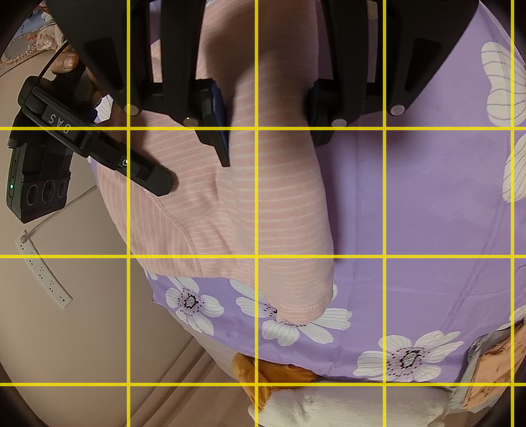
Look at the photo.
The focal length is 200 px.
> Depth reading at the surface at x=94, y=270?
~28.9 in
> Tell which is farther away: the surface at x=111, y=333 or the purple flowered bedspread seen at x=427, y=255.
The surface at x=111, y=333
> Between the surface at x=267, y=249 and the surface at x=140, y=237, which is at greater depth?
The surface at x=140, y=237
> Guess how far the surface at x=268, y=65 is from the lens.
~3.0 in
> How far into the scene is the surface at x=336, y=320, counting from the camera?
~11.3 in
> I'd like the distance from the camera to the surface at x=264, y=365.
~17.0 in
